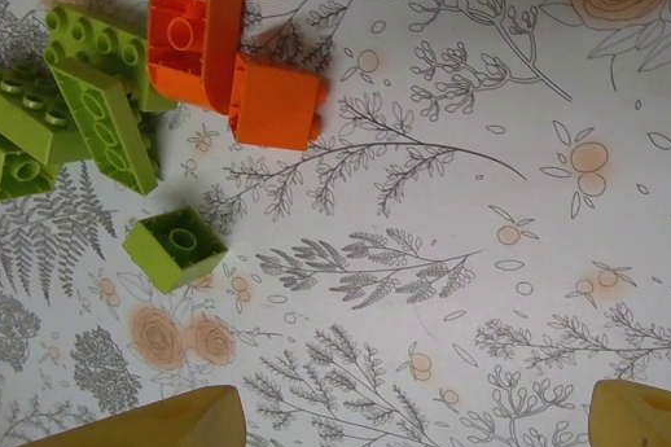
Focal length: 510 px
Would it be wrong to deny that the small green lego at (171, 245) is to the right of the small green brick at (31, 115), from the camera's perspective?
=> Yes.
To stop the small green brick at (31, 115) from being pushed sideways into the small green lego at (171, 245), which side of the small green brick at (31, 115) should a stopper go on, right or left, as the camera sees it?
=> Right.
